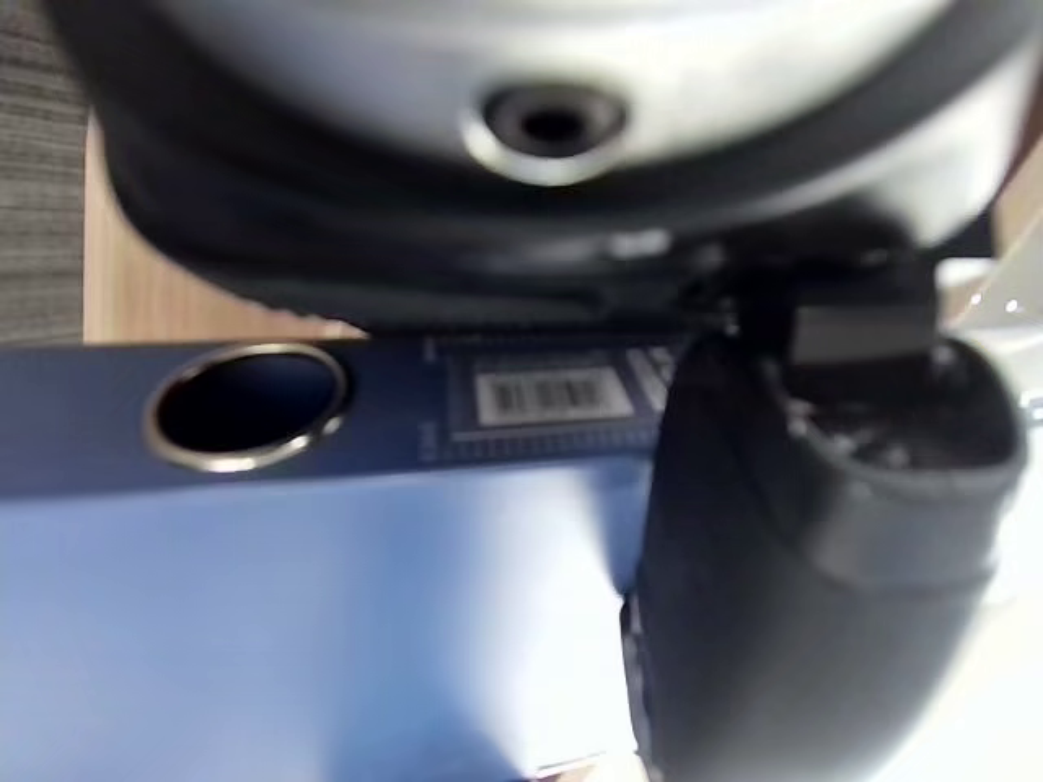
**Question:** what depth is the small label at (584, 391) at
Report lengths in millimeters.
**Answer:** Roughly 60 mm from the viewpoint.

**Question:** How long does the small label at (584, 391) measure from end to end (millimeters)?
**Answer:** 18 mm end to end.

